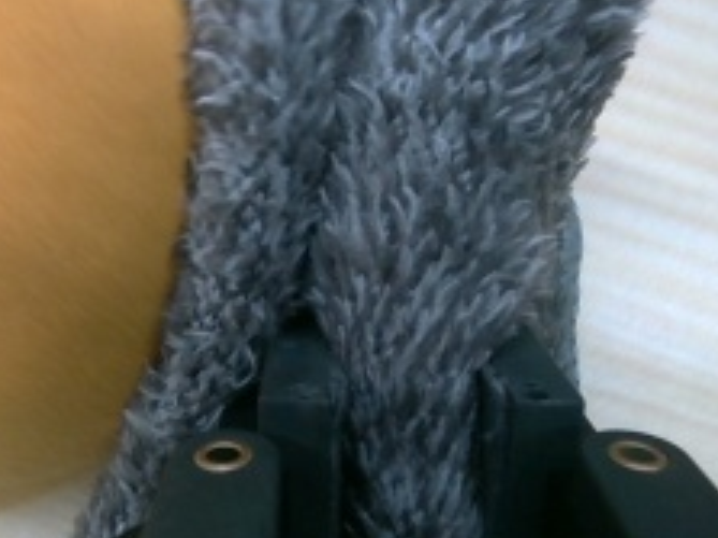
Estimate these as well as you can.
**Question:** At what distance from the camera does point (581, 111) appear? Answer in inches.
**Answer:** Its depth is about 3.2 in.

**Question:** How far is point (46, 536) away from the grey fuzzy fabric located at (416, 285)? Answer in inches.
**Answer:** 3.2 in or so.

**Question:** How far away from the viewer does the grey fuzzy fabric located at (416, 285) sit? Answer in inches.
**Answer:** Estimated at 3.0 in.

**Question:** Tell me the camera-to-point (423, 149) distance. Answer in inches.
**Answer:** Somewhere near 3.0 in.

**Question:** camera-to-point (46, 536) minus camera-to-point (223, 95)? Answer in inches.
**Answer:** It's 1.5 in farther away.

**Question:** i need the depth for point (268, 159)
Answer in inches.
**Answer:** Looks like 3.0 in.

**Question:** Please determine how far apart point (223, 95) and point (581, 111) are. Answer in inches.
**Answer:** Roughly 1.6 in.

